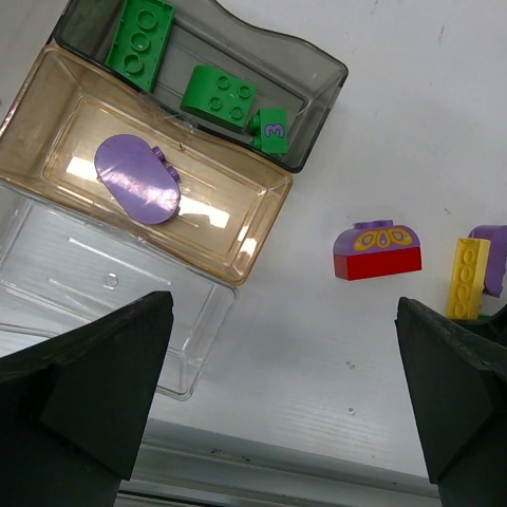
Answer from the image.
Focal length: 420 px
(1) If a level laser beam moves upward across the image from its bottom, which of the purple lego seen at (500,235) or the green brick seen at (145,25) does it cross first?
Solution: the purple lego
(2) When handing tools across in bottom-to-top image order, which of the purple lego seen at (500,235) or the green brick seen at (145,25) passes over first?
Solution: the purple lego
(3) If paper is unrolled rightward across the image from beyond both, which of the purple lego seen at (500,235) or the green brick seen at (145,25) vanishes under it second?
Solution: the purple lego
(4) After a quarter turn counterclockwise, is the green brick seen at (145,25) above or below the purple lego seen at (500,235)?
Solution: below
